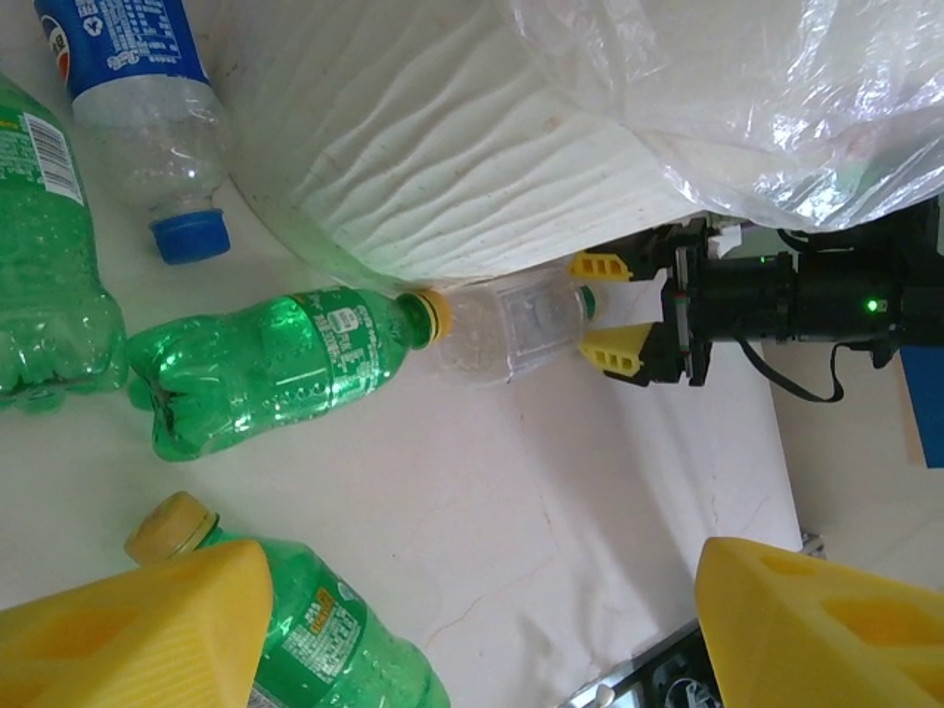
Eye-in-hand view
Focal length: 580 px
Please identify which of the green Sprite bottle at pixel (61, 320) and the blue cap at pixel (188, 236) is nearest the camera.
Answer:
The green Sprite bottle.
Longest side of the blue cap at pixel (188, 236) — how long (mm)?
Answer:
Roughly 29 mm at its longest.
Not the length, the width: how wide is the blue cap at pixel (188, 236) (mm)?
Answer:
20 mm or so.
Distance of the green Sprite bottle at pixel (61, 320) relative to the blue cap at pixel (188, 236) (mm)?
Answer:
approx 73 mm
